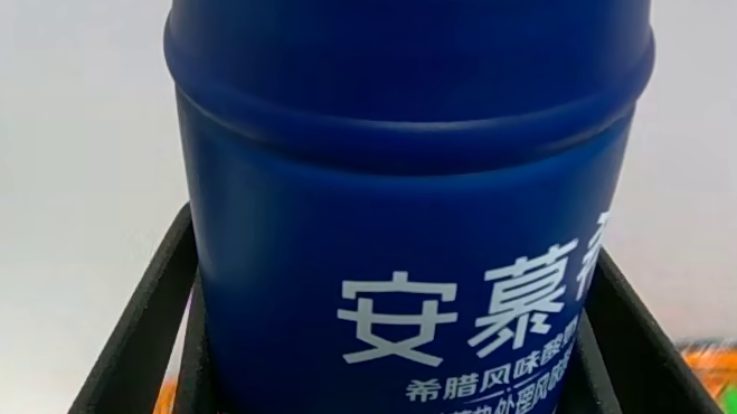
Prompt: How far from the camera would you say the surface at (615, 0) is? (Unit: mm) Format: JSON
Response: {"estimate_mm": 66}

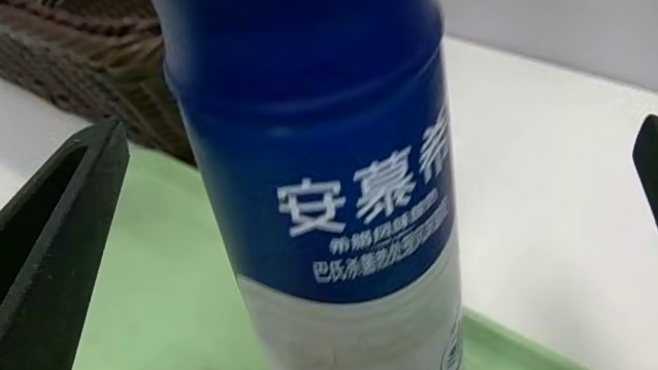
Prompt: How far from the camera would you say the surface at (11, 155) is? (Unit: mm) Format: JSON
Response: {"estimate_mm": 372}

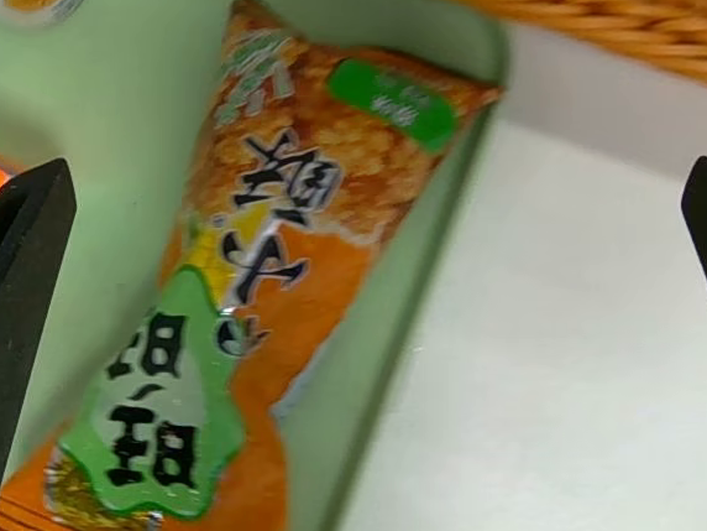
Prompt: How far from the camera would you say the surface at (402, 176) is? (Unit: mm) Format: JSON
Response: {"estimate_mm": 258}

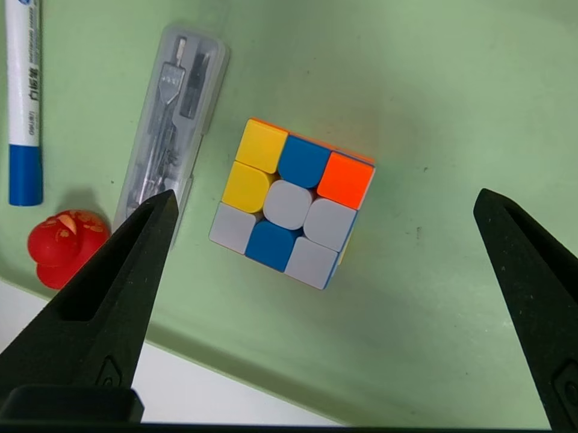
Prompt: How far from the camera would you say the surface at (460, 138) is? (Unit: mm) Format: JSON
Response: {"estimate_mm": 195}

